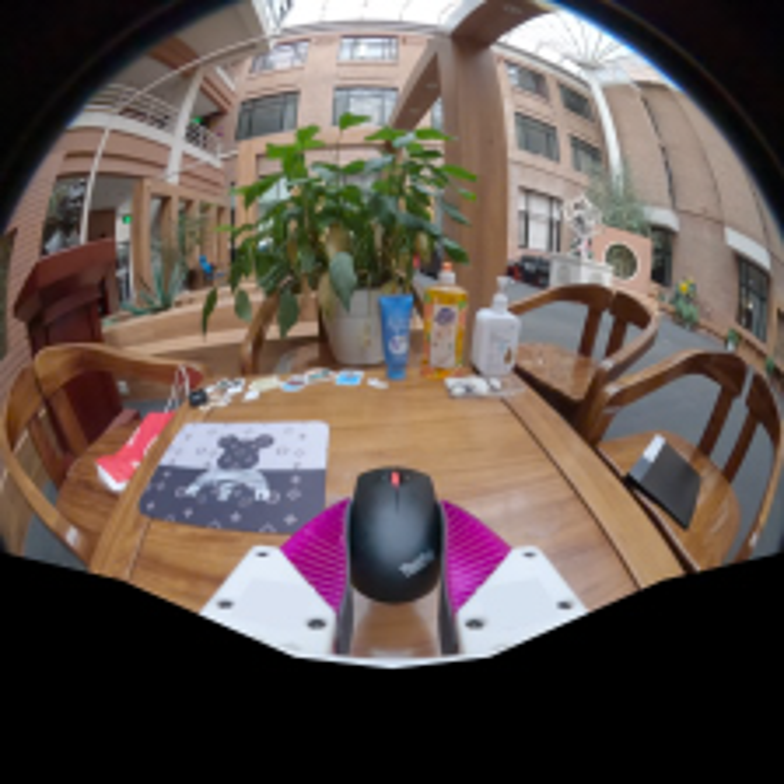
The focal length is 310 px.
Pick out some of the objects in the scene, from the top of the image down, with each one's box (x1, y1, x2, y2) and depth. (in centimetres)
- orange bottle: [420, 262, 469, 378], 53.2 cm
- white pump bottle: [472, 276, 518, 378], 56.7 cm
- wooden chair: [511, 284, 658, 434], 98.2 cm
- blue tube: [378, 294, 413, 382], 53.9 cm
- small sticker: [304, 368, 332, 385], 60.4 cm
- small sticker: [280, 374, 308, 392], 57.7 cm
- gray mouse pad: [140, 424, 329, 536], 33.7 cm

